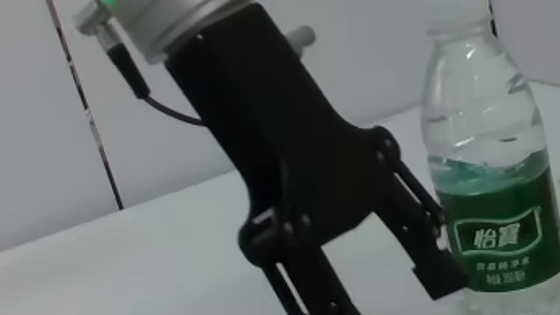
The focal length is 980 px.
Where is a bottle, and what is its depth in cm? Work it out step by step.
Location: (492, 182)
Edges: (428, 171), (548, 149)
Span in pixels = sqrt((548 - 428)^2 + (171 - 149)^2) = 122 px
True span: about 5.9 cm
Distance = focal length * true span / span in pixels = 980 * 5.9 / 122 = 47.4 cm
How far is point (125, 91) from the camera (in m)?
0.885
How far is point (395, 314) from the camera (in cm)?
56.3
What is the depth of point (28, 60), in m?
0.847
